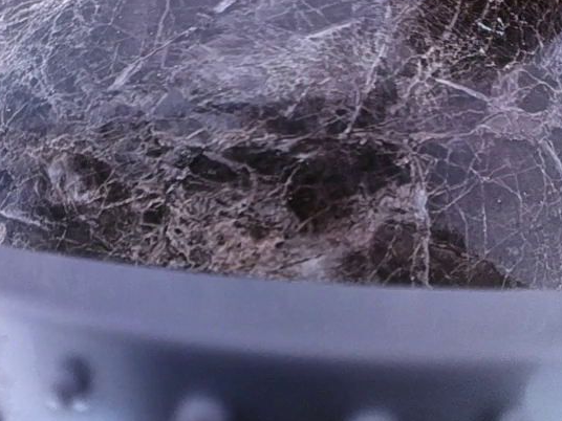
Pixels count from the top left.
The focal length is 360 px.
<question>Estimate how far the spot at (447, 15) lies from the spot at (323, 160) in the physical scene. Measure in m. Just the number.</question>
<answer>0.062</answer>
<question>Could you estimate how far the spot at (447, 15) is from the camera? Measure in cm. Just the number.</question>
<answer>9.2</answer>
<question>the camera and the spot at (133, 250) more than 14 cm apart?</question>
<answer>nope</answer>
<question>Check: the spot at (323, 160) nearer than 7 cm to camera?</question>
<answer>nope</answer>
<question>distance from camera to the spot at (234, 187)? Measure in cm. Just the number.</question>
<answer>9.6</answer>
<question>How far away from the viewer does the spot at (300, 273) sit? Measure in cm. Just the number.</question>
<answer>9.5</answer>
